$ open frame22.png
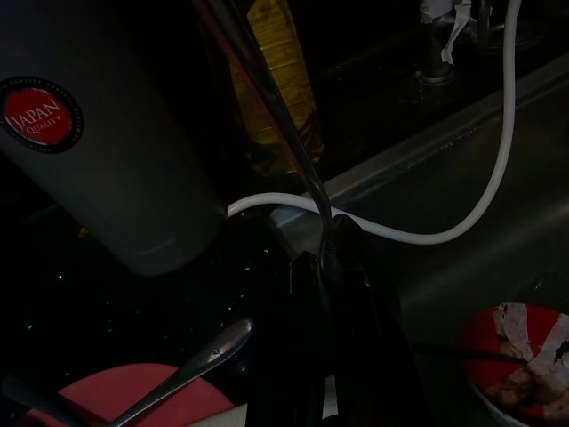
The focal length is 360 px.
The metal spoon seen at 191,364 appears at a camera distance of 22 cm.
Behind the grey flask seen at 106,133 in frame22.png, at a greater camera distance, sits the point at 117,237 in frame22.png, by 6 cm.
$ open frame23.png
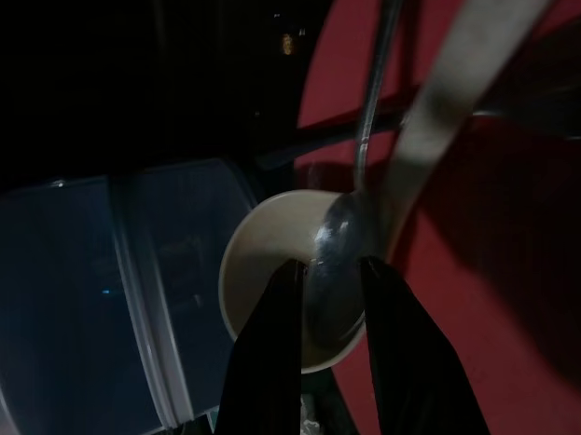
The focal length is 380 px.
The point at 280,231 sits 16 cm from the camera.
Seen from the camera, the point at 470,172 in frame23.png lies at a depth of 11 cm.
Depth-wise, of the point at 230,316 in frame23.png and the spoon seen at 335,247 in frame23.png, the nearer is the spoon seen at 335,247 in frame23.png.
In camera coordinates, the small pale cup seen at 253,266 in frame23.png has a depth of 17 cm.
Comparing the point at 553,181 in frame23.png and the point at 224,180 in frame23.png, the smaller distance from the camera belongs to the point at 553,181 in frame23.png.
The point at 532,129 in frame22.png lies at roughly 43 cm from the camera.
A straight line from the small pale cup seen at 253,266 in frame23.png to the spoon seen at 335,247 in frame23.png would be 5 cm long.
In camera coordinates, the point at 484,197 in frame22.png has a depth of 40 cm.
